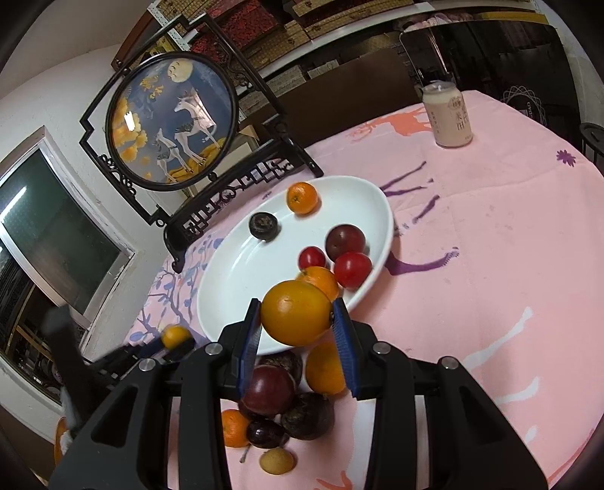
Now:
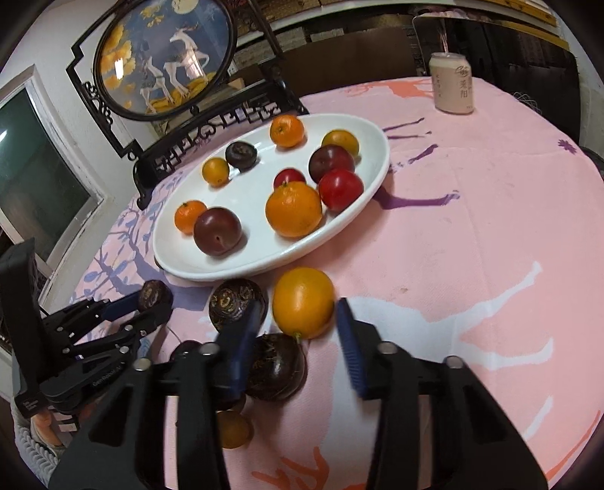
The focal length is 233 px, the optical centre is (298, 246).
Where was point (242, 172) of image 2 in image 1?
[267, 242]
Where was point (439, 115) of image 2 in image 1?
[441, 152]
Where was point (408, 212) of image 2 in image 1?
[413, 278]
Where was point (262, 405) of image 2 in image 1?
[301, 444]
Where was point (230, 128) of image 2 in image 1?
[249, 189]
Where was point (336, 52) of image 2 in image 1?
[336, 86]
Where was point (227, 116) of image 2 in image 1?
[244, 178]
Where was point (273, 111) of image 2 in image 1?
[286, 168]
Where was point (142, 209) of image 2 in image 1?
[178, 272]
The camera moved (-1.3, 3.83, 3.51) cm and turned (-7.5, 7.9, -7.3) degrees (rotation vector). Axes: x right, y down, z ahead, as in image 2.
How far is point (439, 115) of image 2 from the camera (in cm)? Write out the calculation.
Match in image 1: (441, 152)
Lens distortion: too large to triangulate
Depth by eye: about 24.2 cm
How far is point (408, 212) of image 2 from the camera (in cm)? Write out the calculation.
Match in image 1: (413, 278)
Lens distortion: too large to triangulate
Depth by eye: about 16.0 cm
